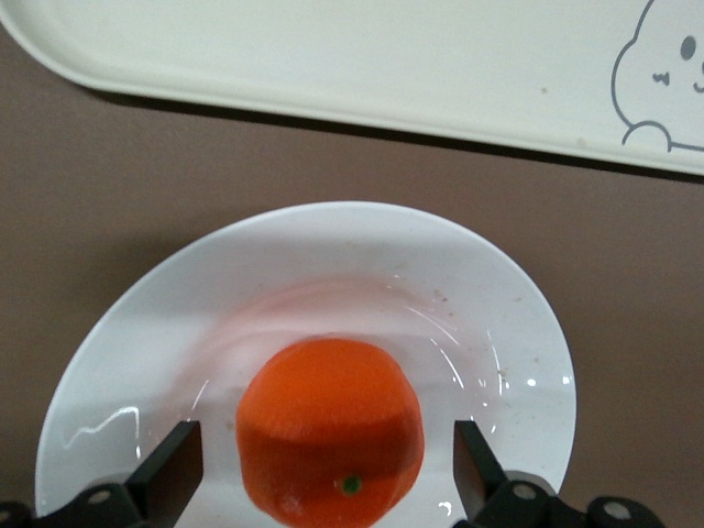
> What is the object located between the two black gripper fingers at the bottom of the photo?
An orange fruit.
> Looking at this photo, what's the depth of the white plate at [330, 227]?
approx. 16.0 cm
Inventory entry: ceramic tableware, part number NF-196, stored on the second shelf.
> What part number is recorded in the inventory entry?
NF-196
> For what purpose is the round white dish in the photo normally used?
It is normally used for holding or serving food.
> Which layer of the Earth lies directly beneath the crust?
The mantle.
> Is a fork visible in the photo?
No, there is no fork.
